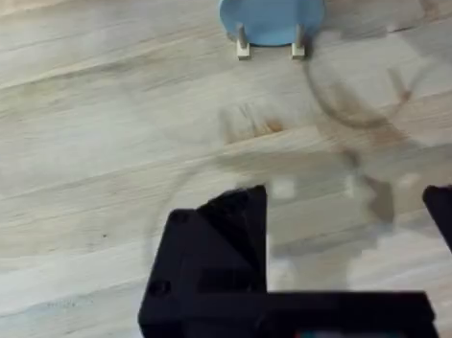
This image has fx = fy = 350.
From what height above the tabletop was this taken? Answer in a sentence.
It's 17.3 inches up.
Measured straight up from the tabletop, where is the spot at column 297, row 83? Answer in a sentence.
It's 0.0 inches up.
